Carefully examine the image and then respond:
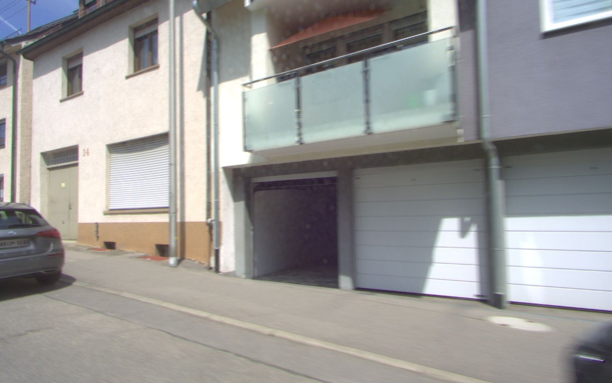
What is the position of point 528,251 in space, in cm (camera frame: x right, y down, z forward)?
(343, 90, 546)

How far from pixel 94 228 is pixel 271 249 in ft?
18.2

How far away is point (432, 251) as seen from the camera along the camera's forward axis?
6.11 metres

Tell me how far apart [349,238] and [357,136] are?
2.02 m

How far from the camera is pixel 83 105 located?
1067cm

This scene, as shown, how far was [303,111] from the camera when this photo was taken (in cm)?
594

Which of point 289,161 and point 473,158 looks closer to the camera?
point 473,158

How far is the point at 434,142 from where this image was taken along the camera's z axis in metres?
5.66

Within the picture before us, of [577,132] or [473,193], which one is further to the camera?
[473,193]

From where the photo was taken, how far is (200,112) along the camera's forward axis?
26.7 feet

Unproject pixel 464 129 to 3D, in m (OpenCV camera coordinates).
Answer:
(2.44, -0.91, 5.41)

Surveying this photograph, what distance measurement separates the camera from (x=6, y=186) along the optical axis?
1306cm

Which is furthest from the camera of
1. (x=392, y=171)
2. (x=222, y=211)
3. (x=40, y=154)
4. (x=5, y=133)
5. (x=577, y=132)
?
(x=5, y=133)

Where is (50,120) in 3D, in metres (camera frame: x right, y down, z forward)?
(-8.75, -2.34, 11.63)

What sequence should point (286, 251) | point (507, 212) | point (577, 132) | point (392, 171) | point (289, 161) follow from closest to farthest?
point (577, 132) < point (507, 212) < point (392, 171) < point (289, 161) < point (286, 251)

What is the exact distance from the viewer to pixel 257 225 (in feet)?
27.6

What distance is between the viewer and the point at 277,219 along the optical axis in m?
9.19

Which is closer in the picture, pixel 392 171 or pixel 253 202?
pixel 392 171

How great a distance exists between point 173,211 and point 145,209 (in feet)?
6.49

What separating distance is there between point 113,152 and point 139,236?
105 inches

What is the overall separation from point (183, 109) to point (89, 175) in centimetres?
431

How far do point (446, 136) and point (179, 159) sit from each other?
238 inches

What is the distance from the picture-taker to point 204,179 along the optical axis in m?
7.96
